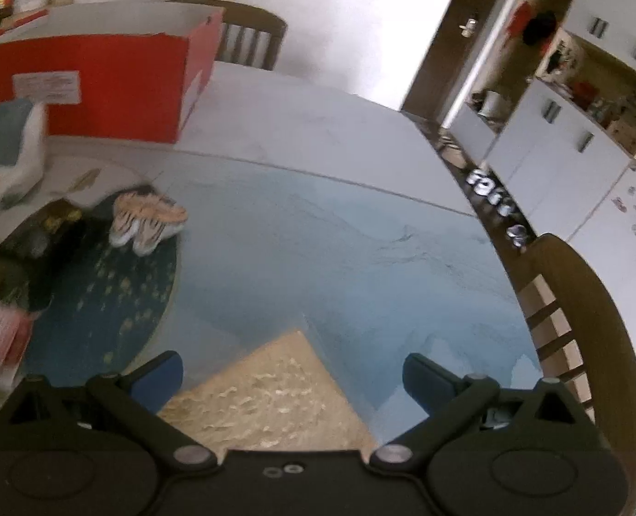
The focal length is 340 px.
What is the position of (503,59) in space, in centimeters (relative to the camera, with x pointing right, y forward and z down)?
(159.0, 223.0, -169.4)

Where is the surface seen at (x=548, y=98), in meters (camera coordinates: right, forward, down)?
(1.523, 1.685, -1.060)

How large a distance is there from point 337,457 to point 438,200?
36.3 centimetres

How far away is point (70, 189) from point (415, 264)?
294 millimetres

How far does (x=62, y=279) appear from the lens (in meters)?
0.170

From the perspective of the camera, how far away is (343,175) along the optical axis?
34.3 centimetres

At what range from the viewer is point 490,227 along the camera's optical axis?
2.068 metres

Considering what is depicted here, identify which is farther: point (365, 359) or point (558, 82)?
point (558, 82)

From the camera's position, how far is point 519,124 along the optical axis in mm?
1967

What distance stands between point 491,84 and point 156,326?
3.164 m

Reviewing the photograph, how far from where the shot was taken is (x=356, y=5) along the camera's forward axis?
92.2 cm

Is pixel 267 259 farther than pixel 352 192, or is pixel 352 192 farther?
pixel 352 192

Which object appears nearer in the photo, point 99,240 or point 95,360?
point 95,360

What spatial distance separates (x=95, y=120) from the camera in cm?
25.4

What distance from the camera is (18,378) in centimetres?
12.1

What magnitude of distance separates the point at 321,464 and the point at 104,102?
0.322 meters

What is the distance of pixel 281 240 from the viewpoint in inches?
9.93
